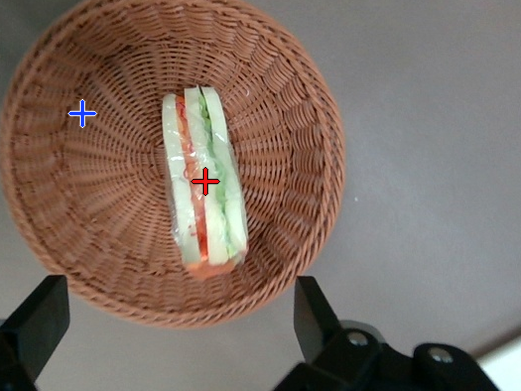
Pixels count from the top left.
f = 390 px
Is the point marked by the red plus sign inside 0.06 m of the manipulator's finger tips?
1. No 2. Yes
1
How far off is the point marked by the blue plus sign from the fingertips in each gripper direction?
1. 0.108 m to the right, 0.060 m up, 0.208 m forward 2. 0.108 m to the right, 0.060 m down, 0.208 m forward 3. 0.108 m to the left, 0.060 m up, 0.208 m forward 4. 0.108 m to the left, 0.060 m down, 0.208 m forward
3
